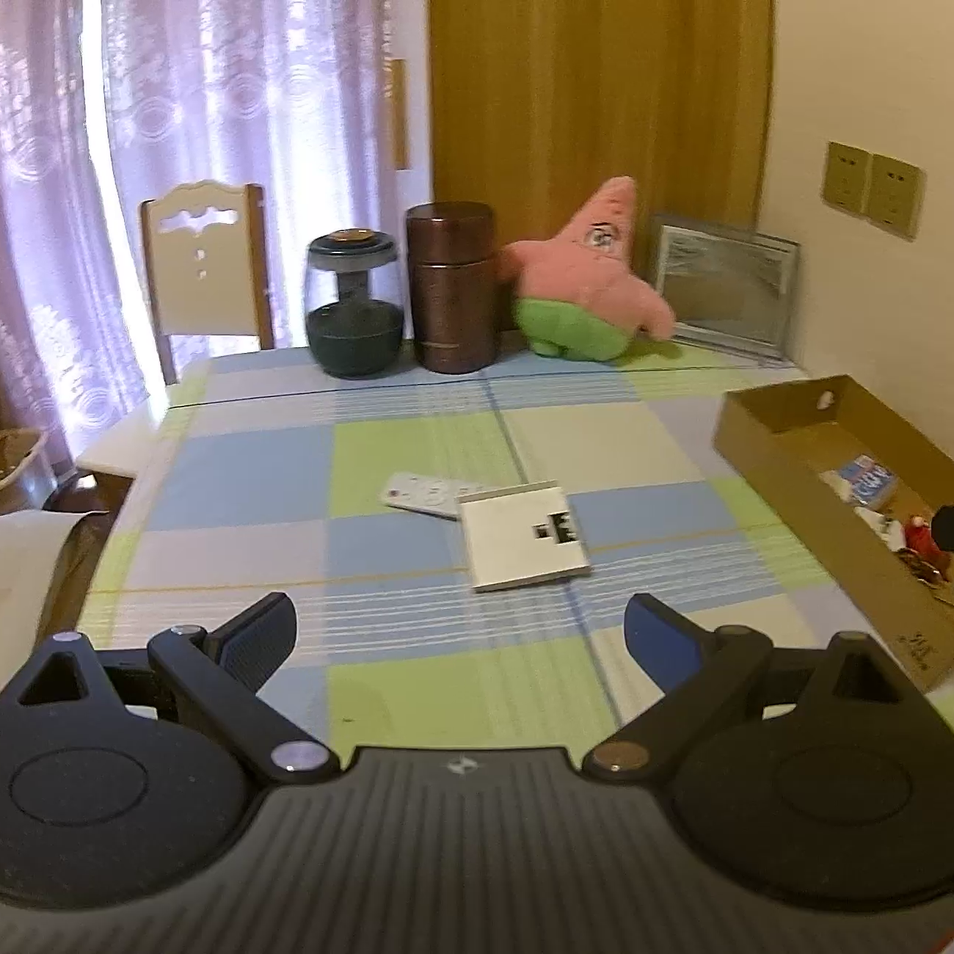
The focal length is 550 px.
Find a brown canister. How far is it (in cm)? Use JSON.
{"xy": [449, 236], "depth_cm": 56.7}
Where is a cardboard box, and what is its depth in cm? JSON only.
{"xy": [796, 415], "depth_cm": 53.6}
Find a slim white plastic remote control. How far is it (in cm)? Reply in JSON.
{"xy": [409, 492], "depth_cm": 46.6}
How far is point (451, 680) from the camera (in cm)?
33.2
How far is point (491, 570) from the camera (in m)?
0.399
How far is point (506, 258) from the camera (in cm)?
64.8
